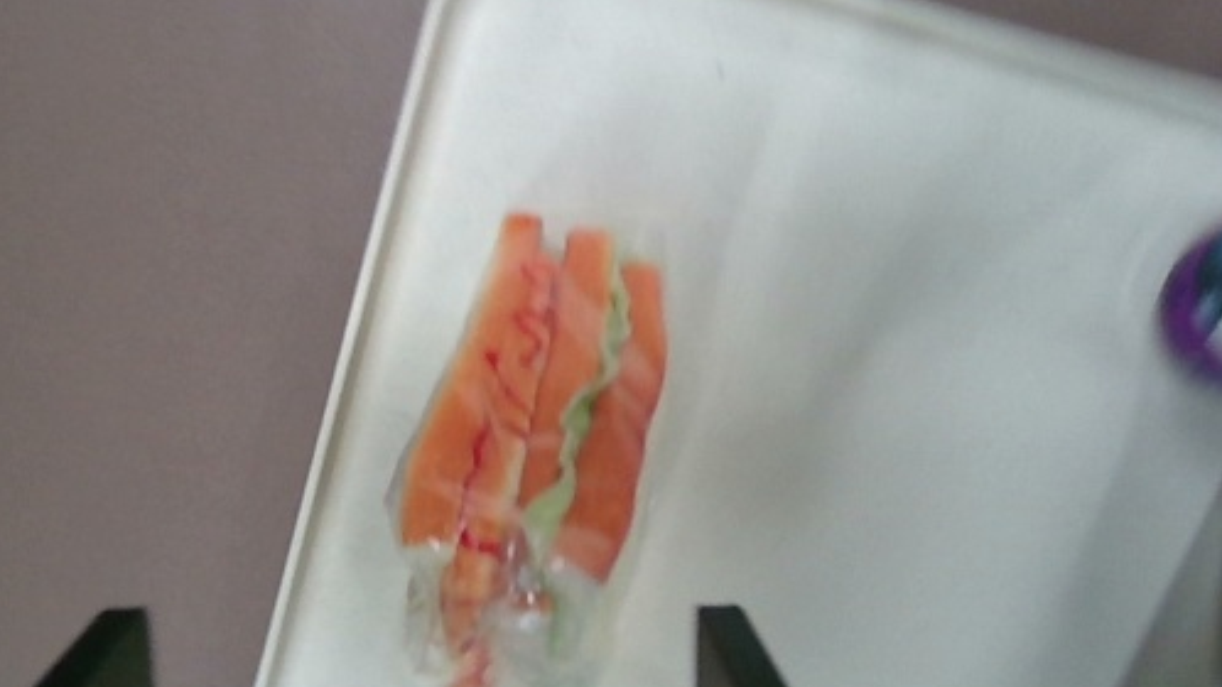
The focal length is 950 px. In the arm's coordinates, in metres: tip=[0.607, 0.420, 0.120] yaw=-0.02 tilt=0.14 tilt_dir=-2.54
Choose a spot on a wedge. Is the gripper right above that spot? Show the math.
Wedge: pixel (541, 442)
Spot straight below the gripper: (497, 418)
Error right in the picture ~ 0.012 m
Error up in the picture ~ -0.007 m
Picture right, in the arm's axes = (cos(yaw), sin(yaw)) = (cos(-0.02), sin(-0.02)) = (1.000, -0.020)
Picture up, in the arm's axes = (-sin(yaw), cos(yaw)) = (0.020, 1.000)
Move = error right * picture right + error up * picture up = 0.012 * (1.000, -0.020) + (-0.007) * (0.020, 1.000) = (0.012, -0.007) m
New position = tip + move = (0.607, 0.420) + (0.012, -0.007) = (0.619, 0.413) m
Distance to move = sqrt(0.012**2 + (-0.007)**2) = 0.014 m
Lined up (within 0.02 m)? 0.014 < 0.02, so yes
